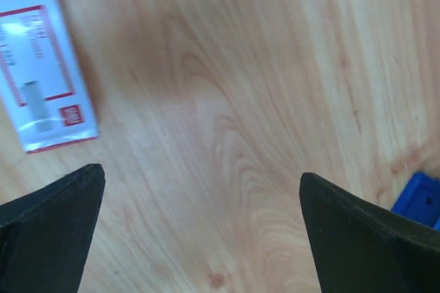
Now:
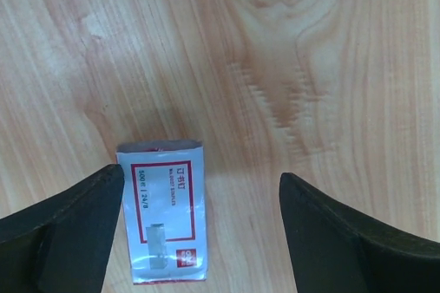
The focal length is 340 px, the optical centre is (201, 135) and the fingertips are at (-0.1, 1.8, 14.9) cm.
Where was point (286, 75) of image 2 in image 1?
out of view
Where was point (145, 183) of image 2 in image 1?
[3, 36]
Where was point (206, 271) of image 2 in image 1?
[96, 128]
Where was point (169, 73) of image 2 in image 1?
out of view
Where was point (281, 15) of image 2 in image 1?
out of view
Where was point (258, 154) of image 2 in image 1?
out of view
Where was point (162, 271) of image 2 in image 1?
[50, 133]
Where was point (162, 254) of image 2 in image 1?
[46, 116]
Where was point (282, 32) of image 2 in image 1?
out of view
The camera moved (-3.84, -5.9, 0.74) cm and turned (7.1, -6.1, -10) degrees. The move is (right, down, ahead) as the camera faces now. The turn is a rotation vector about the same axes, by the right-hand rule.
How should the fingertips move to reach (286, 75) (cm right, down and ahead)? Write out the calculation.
Same point in image 1: out of view, so can't triangulate
Depth by eye ≈ 15.5 cm
Right of the camera = (x - centre x) × depth / focal length = (286 - 201) × 15.5 / 340 = 3.9 cm
Down from the camera = (y - centre y) × depth / focal length = (75 - 135) × 15.5 / 340 = -2.7 cm
From the fingertips = (right, down, depth) - fingertips = (3.9, -2.7, 15.5) - (-0.1, 1.8, 14.9) = (4.0, -4.5, 0.6) cm
Between the fingers? no
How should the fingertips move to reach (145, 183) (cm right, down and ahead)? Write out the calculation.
Same point in image 1: (3, 36)
Lens distortion: small
Without the rotation = (3, 36) rotated by (-7.1, 6.1, 10) degrees = (69, 57)
Disparity in y = 57 - 183 = -126 px
Pixels from centre = 57 - 135 = -78 px
Depth = (focal length × move down - pixels from centre × move ahead) / disparity = (340 × (-5.9) - (-78) × 0.74) / (-126) = (-2006 - (-57.72)) / (-126) = -1948.28 / (-126) = 15.5 cm
Right of the camera = (x - centre x) × depth / focal length = (145 - 201) × 15.5 / 340 = -2.6 cm
Down from the camera = (y - centre y) × depth / focal length = (183 - 135) × 15.5 / 340 = 2.2 cm
From the fingertips = (right, down, depth) - fingertips = (-2.6, 2.2, 15.5) - (-0.1, 1.8, 14.9) = (-2.5, 0.4, 0.6) cm
Between the fingers? maybe
